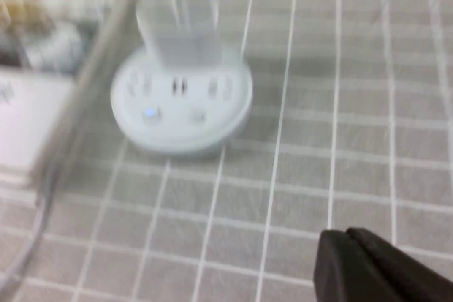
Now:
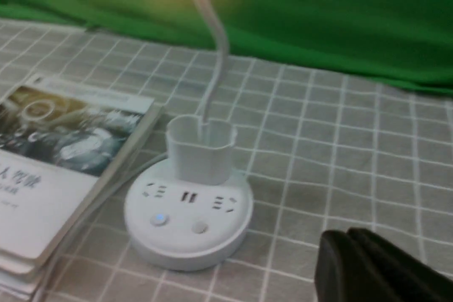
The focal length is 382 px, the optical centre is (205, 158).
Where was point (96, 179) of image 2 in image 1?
[71, 78]
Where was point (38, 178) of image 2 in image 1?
[7, 85]
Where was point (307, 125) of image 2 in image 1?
out of view
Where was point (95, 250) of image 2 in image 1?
[87, 153]
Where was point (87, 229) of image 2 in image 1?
[75, 133]
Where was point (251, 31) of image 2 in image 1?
out of view
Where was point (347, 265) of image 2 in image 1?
on the gripper
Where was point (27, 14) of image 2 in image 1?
out of view
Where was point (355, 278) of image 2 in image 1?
on the gripper
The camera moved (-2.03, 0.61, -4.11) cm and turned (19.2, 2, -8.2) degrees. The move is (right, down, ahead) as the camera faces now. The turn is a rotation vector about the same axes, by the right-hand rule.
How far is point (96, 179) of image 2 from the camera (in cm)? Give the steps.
Same point in image 1: (71, 78)
Lens distortion: small
Corrected for the turn = (71, 78) rotated by (-19.2, -2, 8.2) degrees = (62, 188)
Disparity in x = 62 - 96 = -34 px
Pixels from centre = 62 - 205 = -143 px
Depth = (focal length * move right - pixels from centre * move ahead) / disparity = (382 * (-2.03) - (-143) * (-4.11)) / (-34) = (-775.46 - 587.73) / (-34) = -1363.19 / (-34) = 40.1 cm
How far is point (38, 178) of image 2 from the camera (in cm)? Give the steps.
Same point in image 1: (7, 85)
Lens distortion: small
Corrected for the turn = (7, 85) rotated by (-19.2, -2, 8.2) degrees = (-3, 185)
Disparity in x = -3 - 38 = -41 px
Pixels from centre = -3 - 205 = -208 px
Depth = (focal length * move right - pixels from centre * move ahead) / disparity = (382 * (-2.03) - (-208) * (-4.11)) / (-41) = (-775.46 - 854.88) / (-41) = -1630.34 / (-41) = 39.8 cm
